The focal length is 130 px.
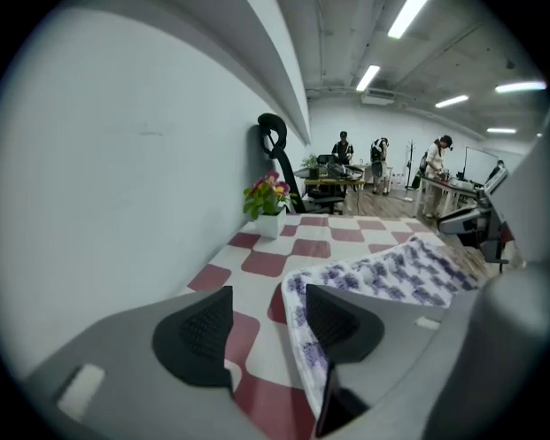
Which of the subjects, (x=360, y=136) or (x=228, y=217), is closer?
(x=228, y=217)

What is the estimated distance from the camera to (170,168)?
8.69 inches

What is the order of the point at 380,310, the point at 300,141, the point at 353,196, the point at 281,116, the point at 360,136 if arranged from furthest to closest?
the point at 360,136 → the point at 353,196 → the point at 300,141 → the point at 281,116 → the point at 380,310

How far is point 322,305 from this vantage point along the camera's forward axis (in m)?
0.070

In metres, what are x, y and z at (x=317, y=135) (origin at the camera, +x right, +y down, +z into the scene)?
(1.419, -2.817, 3.896)

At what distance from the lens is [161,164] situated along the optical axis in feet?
0.658

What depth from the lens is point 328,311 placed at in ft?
0.211

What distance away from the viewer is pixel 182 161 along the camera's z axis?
9.78 inches

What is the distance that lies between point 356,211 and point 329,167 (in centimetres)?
140.0

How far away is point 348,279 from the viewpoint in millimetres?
175

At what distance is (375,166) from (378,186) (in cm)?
60.0

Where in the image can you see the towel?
(386, 274)

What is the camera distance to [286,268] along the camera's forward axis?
243 mm

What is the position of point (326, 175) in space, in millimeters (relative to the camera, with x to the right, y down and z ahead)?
(573, -493, 1399)

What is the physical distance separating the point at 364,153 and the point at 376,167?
0.780m

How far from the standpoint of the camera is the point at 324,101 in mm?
3386

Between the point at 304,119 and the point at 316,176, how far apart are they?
929 millimetres
